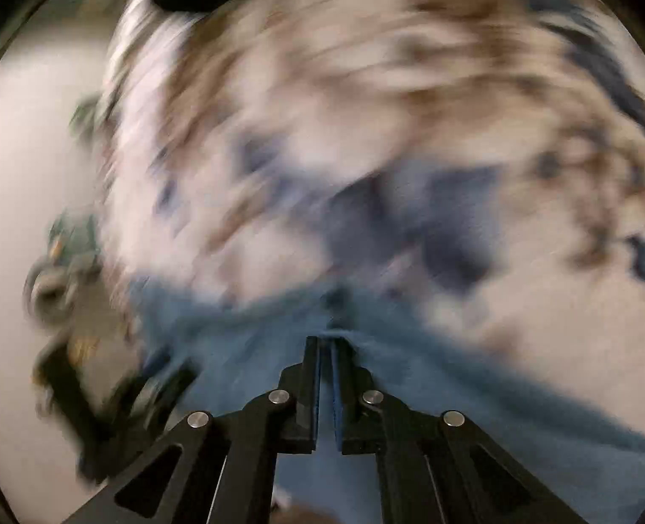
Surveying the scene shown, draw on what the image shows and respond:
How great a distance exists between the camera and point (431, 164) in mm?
83

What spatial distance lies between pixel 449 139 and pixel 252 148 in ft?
0.283

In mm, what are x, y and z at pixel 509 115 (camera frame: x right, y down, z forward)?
(67, -54, 65)

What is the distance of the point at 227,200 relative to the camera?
0.416 ft

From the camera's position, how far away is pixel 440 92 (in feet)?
0.252

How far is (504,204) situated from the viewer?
73mm

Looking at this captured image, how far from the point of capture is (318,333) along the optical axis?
0.350 feet

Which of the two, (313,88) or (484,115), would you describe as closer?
(484,115)

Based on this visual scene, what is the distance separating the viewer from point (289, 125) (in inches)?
4.00

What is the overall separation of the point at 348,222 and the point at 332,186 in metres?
0.016

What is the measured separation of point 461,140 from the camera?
0.077 meters

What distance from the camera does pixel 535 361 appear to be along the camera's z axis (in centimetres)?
6.9

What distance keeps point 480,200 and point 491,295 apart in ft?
0.110

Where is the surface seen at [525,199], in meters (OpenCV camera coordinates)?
(0.070, -0.023, 0.068)

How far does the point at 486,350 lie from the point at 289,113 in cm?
12.5

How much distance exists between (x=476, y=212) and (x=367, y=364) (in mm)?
69

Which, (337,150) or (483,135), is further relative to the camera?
(337,150)

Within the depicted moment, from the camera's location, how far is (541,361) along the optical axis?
6.7 centimetres

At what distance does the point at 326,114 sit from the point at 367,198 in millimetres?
39

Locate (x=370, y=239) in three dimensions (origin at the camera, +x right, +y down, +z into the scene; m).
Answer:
(0.018, -0.008, 0.096)
